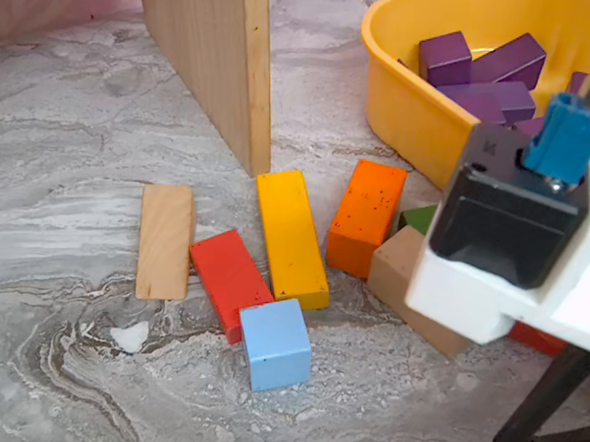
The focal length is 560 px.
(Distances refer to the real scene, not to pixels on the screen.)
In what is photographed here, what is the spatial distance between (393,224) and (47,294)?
206 millimetres

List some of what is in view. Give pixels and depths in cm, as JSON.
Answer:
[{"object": "orange block", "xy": [364, 211], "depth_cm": 32.0}, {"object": "long yellow block", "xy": [289, 238], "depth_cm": 32.6}, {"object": "red block", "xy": [231, 281], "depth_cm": 30.4}, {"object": "light-blue wooden cube", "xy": [274, 343], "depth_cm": 26.3}]

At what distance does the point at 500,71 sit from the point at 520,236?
0.314m

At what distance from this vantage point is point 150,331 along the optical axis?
299mm

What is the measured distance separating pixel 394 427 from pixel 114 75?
0.332 m

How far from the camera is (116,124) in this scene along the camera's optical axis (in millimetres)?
414

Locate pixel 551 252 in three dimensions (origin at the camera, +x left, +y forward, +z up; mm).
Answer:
(-62, 144, -8)

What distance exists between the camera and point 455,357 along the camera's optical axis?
0.294 meters

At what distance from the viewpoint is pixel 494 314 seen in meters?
0.154

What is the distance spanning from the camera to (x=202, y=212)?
1.175 ft

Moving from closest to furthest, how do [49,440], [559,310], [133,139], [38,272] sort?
[559,310] < [49,440] < [38,272] < [133,139]

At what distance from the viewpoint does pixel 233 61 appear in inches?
13.35

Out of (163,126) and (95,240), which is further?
(163,126)

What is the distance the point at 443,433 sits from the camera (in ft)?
0.876

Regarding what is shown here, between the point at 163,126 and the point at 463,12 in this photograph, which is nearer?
the point at 163,126

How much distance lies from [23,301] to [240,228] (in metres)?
0.133

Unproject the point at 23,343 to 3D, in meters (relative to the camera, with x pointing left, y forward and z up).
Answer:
(0.149, 0.292, -0.063)

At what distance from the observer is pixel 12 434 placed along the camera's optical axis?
25.8 centimetres
